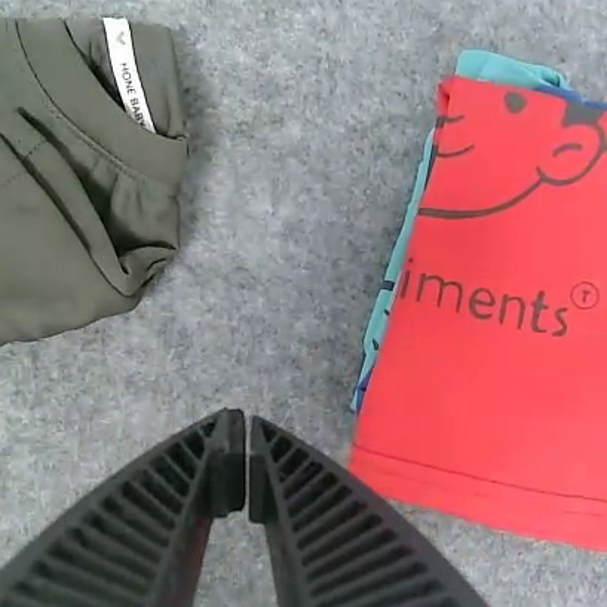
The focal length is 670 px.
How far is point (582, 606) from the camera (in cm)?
32.3
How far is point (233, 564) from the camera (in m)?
0.29
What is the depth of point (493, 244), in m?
0.27
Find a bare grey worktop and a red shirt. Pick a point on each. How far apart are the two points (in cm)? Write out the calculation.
Bare grey worktop: pixel (278, 261), depth ≈ 30.4 cm
Red shirt: pixel (545, 322), depth ≈ 27.5 cm
Difference across the image ≈ 11.3 cm
Depth difference = 30.4 − 27.5 = 2.9 cm
Distance = √(difference across the image² + depth difference²) = √(11.3² + 2.9²) = 11.7 cm
